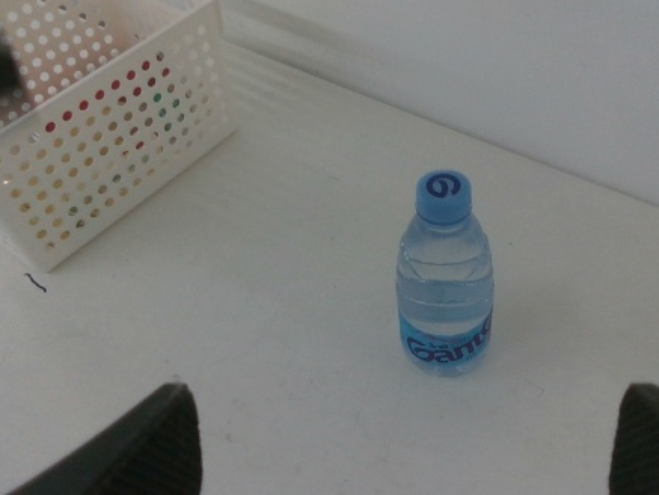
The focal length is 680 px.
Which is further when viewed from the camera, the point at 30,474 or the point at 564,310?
the point at 564,310

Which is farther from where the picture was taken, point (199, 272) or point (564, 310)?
point (199, 272)

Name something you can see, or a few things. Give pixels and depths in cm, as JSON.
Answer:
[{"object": "bottle", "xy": [445, 292], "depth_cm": 41.0}, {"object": "red can", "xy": [103, 95], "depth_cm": 53.6}]

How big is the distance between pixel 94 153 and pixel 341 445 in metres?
0.30

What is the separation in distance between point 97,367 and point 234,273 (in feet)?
0.41

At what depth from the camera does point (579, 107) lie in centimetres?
55.9

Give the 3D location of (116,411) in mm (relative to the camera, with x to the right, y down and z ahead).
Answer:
(-150, 116, 488)

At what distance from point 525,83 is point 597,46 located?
0.07m

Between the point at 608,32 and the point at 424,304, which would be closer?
the point at 424,304

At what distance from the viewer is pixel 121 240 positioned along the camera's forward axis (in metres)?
0.60

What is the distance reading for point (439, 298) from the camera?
414mm

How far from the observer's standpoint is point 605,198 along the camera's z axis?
585 millimetres

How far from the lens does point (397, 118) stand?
0.68 meters

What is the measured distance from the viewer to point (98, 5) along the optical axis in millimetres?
700

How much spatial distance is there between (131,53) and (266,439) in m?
0.31

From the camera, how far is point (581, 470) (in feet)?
1.40

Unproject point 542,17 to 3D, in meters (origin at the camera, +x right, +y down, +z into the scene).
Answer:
(0.166, -0.179, 0.529)

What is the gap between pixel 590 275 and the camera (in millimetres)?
530
